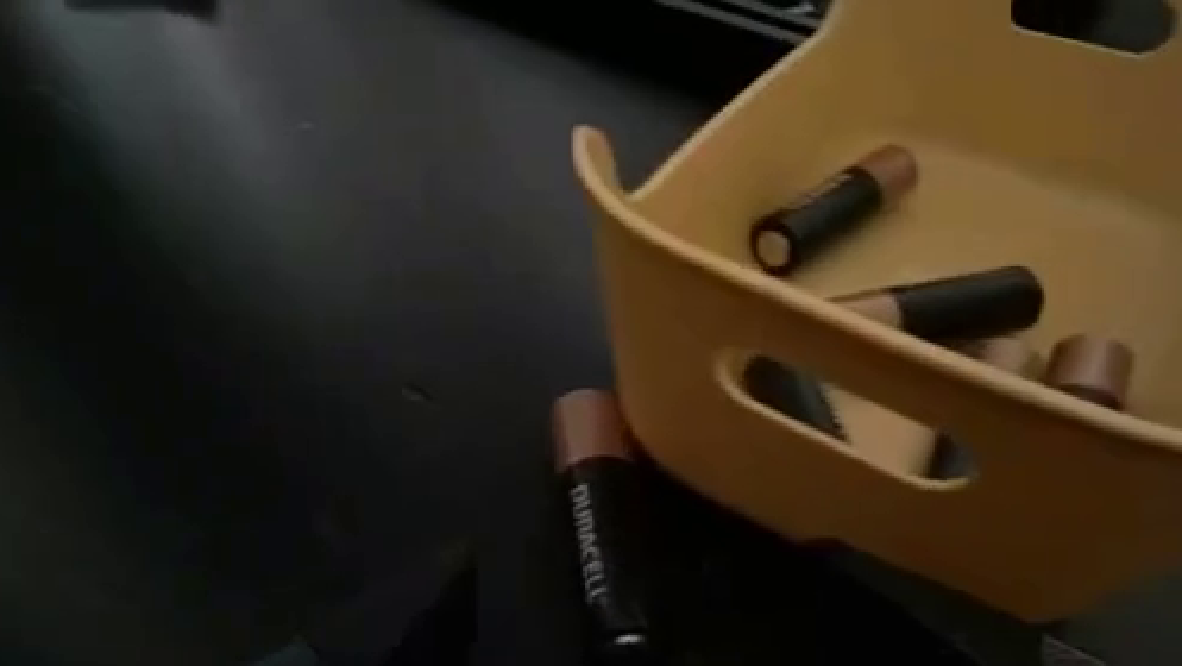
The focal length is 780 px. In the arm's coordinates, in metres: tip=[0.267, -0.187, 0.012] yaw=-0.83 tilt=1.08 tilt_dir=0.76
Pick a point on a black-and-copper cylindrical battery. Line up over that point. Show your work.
Black-and-copper cylindrical battery: at (1090, 367)
Going straight down, the gripper lands at: (631, 629)
Offset right in the image ≈ 0.089 m
Offset up in the image ≈ 0.049 m
Image right, in the arm's axes = (cos(yaw), sin(yaw)) = (cos(-0.83), sin(-0.83)) = (0.675, -0.738)
Image up, in the arm's axes = (-sin(yaw), cos(yaw)) = (0.738, 0.675)
Move = offset right × image right + offset up × image up = 0.089 × (0.675, -0.738) + 0.049 × (0.738, 0.675) = (0.096, -0.033) m
Goal = tip + move = (0.267, -0.187) + (0.096, -0.033) = (0.363, -0.220) m
Length of the move = √(0.096² + (-0.033)²) = 0.102 m
Lined up already (within 0.02 m)? 0.102 ≥ 0.02, so no
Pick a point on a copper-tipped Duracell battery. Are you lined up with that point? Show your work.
Copper-tipped Duracell battery: at (835, 205)
Going straight down, the gripper lands at: (631, 629)
Offset right in the image ≈ 0.054 m
Offset up in the image ≈ 0.105 m
Image right, in the arm's axes = (cos(yaw), sin(yaw)) = (cos(-0.83), sin(-0.83)) = (0.675, -0.738)
Image up, in the arm's axes = (-sin(yaw), cos(yaw)) = (0.738, 0.675)
Move = offset right × image right + offset up × image up = 0.054 × (0.675, -0.738) + 0.105 × (0.738, 0.675) = (0.114, 0.031) m
Goal = tip + move = (0.267, -0.187) + (0.114, 0.031) = (0.381, -0.156) m
Length of the move = √(0.114² + 0.031²) = 0.118 m
Lined up (within 0.02 m)? 0.118 ≥ 0.02, so no
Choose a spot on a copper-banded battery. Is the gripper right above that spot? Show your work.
Copper-banded battery: at (1007, 348)
Going straight down, the gripper lands at: (631, 629)
Offset right in the image ≈ 0.081 m
Offset up in the image ≈ 0.062 m
Image right, in the arm's axes = (cos(yaw), sin(yaw)) = (cos(-0.83), sin(-0.83)) = (0.675, -0.738)
Image up, in the arm's axes = (-sin(yaw), cos(yaw)) = (0.738, 0.675)
Move = offset right × image right + offset up × image up = 0.081 × (0.675, -0.738) + 0.062 × (0.738, 0.675) = (0.100, -0.018) m
Goal = tip + move = (0.267, -0.187) + (0.100, -0.018) = (0.367, -0.205) m
Length of the move = √(0.100² + (-0.018)²) = 0.102 m
Lined up (within 0.02 m)? 0.102 ≥ 0.02, so no
